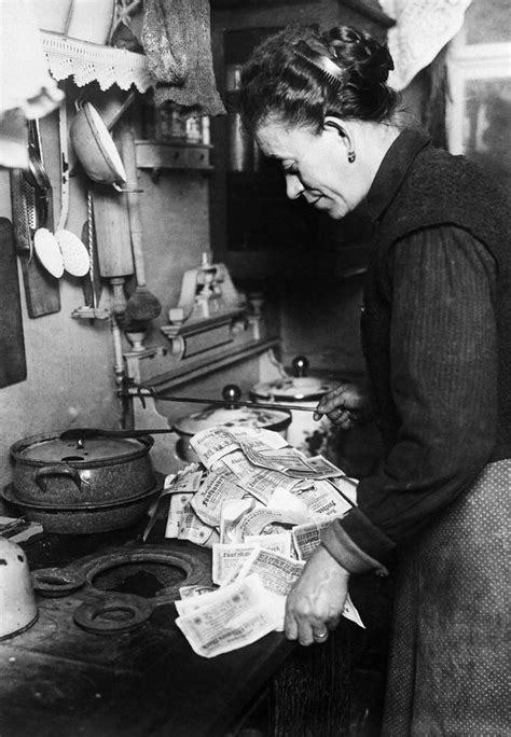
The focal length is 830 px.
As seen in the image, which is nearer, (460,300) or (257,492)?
(460,300)

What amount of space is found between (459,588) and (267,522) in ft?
1.73

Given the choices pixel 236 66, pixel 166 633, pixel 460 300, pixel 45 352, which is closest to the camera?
pixel 460 300

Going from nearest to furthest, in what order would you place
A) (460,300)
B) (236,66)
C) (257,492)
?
1. (460,300)
2. (257,492)
3. (236,66)

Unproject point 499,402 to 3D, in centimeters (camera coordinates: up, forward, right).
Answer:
(-6, 156, 46)

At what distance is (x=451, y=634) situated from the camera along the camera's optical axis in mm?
1688

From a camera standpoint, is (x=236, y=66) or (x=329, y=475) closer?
(x=329, y=475)

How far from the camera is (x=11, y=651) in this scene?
1627 millimetres

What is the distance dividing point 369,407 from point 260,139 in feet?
2.73

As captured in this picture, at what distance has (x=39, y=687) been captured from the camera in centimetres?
150

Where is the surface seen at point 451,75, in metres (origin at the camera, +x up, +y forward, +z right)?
(1.14, 3.23, 0.76)

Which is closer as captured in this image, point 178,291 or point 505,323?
point 505,323

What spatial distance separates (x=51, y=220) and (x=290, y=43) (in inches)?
50.6

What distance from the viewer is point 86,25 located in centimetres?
242

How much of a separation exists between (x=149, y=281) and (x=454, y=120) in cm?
134

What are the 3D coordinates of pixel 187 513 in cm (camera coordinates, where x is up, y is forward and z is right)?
(-39, 224, -18)

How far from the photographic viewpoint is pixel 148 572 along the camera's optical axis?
2.04 metres

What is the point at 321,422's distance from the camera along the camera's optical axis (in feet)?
11.7

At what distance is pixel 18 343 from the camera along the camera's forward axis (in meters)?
2.53

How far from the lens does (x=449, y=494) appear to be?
1424 mm

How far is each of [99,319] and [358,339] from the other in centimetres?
163

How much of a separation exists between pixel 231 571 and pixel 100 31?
5.35ft

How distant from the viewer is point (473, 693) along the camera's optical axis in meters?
1.67
